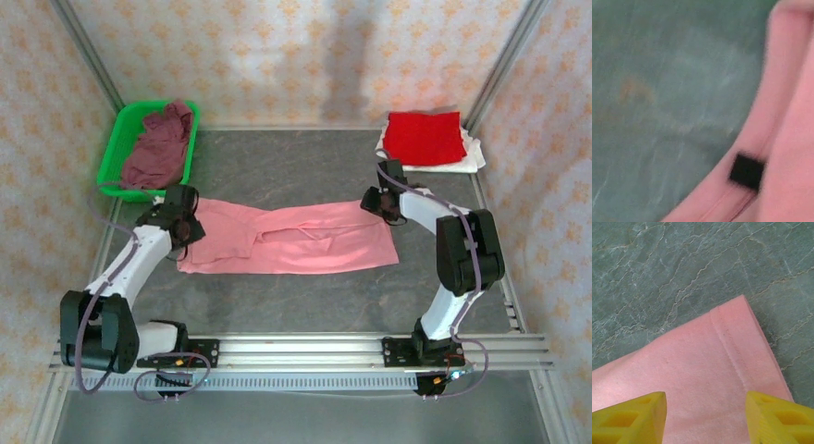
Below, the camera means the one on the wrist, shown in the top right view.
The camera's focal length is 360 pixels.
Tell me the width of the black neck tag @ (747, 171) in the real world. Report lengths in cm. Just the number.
1.6
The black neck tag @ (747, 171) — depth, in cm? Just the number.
17.3
